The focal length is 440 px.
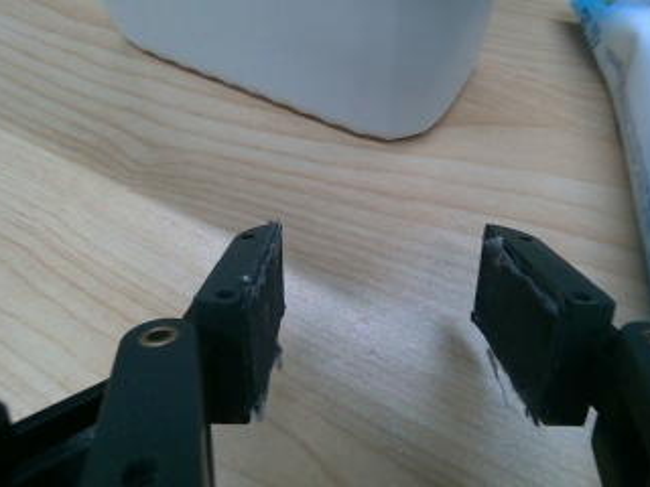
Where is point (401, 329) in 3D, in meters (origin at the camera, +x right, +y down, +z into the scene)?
(0.020, 0.023, 0.116)

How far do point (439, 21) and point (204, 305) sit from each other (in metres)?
0.095

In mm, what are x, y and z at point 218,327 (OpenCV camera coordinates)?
(-17, 13, 70)

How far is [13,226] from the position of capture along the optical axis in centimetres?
14.0

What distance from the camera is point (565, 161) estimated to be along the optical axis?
0.472 ft

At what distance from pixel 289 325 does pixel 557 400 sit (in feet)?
0.220

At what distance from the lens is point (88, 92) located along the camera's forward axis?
0.173 m

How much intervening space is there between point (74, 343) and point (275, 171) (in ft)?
0.250

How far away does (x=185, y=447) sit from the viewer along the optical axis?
48 mm

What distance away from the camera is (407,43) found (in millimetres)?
116

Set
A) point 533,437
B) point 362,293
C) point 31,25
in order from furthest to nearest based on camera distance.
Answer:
point 31,25 → point 362,293 → point 533,437

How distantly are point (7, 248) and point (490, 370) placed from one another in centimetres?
14.3

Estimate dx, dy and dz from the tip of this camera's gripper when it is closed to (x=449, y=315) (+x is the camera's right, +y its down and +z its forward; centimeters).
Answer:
(2.0, 1.3, 0.5)

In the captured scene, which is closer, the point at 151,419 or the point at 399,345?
the point at 151,419

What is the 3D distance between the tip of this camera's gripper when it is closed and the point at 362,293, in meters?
0.013

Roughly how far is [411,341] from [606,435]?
0.053 metres

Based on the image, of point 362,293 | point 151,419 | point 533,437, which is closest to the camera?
point 151,419

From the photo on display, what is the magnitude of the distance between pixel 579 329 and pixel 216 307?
0.057m

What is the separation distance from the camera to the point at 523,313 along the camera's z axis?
78 millimetres

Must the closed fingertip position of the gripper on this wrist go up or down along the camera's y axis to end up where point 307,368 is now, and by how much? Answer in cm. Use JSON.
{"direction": "down", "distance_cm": 2.5}

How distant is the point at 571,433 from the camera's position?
0.100 meters

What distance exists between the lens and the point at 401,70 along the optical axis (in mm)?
123

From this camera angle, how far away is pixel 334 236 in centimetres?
13.2

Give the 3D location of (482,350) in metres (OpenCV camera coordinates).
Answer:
(0.041, 0.027, 0.112)

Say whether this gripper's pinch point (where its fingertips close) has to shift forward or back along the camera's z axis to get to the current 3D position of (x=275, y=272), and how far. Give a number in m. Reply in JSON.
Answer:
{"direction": "back", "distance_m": 0.021}

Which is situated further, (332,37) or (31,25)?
(31,25)

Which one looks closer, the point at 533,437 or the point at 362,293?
the point at 533,437
